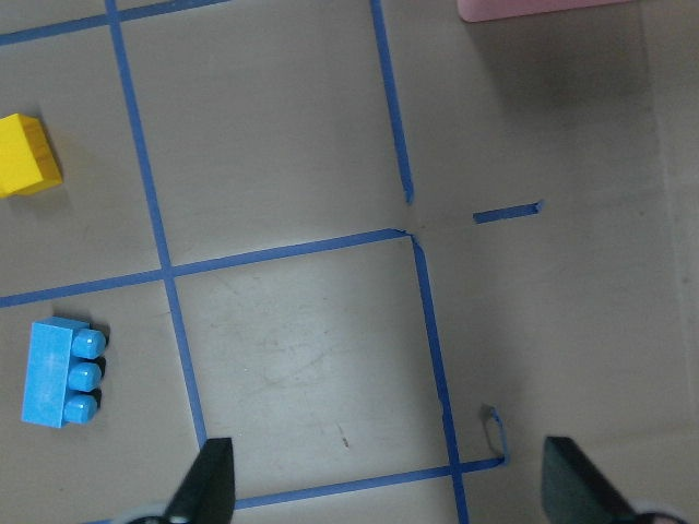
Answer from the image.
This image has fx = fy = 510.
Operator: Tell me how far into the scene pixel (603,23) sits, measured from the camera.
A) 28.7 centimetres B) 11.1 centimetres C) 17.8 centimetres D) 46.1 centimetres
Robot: D) 46.1 centimetres
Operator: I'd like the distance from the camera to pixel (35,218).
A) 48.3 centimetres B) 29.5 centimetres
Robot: A) 48.3 centimetres
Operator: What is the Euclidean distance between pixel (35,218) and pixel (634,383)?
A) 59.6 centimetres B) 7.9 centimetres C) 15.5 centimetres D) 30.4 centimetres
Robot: A) 59.6 centimetres
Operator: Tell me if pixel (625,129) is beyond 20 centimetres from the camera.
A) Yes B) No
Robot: A) Yes
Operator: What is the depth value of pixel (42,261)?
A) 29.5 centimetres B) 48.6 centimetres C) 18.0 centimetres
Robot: B) 48.6 centimetres
